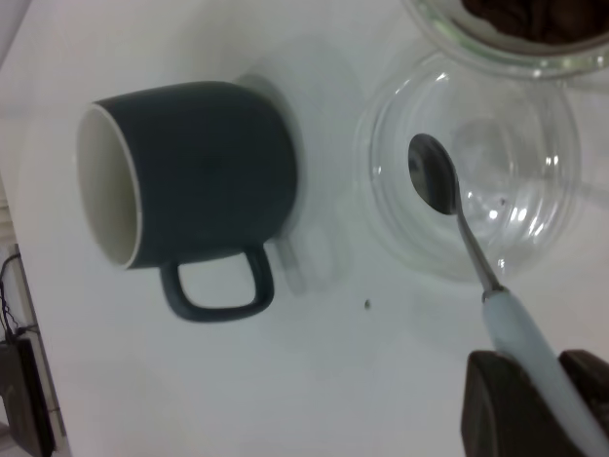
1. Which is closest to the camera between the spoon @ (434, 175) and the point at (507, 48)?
Looks like the point at (507, 48).
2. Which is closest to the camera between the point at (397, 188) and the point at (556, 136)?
Looks like the point at (556, 136).
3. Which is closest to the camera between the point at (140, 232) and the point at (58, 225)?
Looks like the point at (140, 232).
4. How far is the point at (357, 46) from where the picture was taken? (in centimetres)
The depth is 26.1 centimetres.
